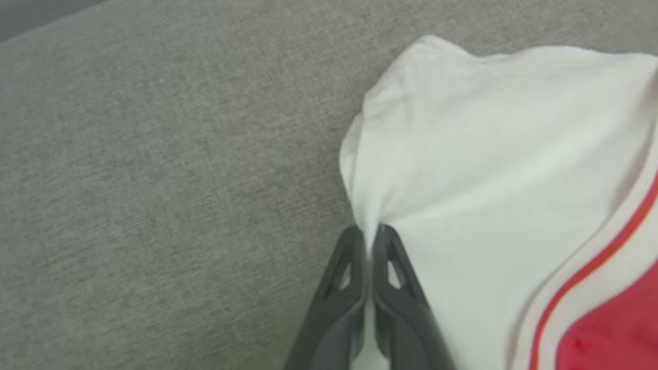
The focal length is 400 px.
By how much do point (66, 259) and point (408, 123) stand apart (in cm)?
12.3

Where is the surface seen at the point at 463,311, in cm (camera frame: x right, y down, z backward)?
(4.3, 4.0, -12.1)

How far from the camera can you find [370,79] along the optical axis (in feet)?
0.51

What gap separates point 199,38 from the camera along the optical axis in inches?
6.36

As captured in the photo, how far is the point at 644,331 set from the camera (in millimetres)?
122

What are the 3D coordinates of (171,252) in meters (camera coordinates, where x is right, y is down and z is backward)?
(-0.053, 0.023, -0.135)

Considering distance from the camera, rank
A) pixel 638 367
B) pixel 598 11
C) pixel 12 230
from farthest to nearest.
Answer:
1. pixel 598 11
2. pixel 12 230
3. pixel 638 367

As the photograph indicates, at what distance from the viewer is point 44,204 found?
0.14 m

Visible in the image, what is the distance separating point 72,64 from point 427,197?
14.3 centimetres

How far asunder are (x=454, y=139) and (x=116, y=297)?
0.406ft

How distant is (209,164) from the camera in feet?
0.47

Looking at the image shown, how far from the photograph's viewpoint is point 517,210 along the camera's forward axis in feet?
0.43

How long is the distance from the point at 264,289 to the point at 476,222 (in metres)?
0.07

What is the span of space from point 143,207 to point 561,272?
0.14m

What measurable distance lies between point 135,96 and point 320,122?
69 millimetres

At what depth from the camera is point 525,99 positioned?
0.14 metres

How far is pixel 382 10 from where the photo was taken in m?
0.17

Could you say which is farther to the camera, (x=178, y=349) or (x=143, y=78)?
(x=143, y=78)

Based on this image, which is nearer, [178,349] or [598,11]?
[178,349]

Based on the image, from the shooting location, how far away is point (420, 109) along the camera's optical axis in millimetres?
138

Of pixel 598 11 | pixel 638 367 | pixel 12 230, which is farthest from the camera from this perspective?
pixel 598 11

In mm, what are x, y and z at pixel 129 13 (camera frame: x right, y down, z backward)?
(-80, -69, -168)

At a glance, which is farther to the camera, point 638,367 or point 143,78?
point 143,78
